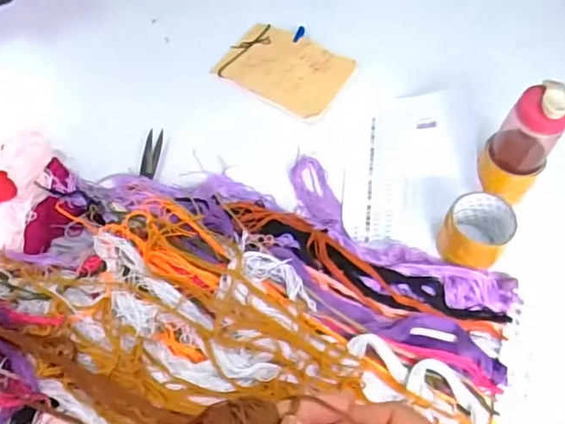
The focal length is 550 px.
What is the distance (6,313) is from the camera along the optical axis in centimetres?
64.0

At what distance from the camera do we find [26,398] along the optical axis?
65.1 cm

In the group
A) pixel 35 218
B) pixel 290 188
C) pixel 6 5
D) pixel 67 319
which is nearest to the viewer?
pixel 67 319

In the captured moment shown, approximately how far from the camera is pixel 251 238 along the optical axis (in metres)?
0.718

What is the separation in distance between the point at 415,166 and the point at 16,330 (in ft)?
1.996

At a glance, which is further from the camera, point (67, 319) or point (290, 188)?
point (290, 188)

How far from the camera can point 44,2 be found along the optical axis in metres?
1.078

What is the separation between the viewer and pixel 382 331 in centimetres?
68.7

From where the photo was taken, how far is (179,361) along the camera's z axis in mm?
655

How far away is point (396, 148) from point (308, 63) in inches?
8.68

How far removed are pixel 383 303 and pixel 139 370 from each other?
310mm

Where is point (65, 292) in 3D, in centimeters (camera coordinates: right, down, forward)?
(-27.0, 10.1, 67.7)

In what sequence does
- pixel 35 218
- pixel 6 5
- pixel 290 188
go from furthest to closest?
pixel 6 5, pixel 290 188, pixel 35 218

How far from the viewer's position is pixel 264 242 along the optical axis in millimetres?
717

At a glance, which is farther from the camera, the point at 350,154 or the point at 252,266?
the point at 350,154

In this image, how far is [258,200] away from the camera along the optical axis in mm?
803

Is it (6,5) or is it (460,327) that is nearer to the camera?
(460,327)

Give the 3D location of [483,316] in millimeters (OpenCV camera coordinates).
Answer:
(258, 135, 721)

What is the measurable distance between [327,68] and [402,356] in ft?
1.675

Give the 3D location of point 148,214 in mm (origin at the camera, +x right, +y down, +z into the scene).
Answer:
(-184, 3, 749)

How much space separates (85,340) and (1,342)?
93 millimetres

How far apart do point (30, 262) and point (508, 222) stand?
629 mm

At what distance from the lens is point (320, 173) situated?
842 millimetres
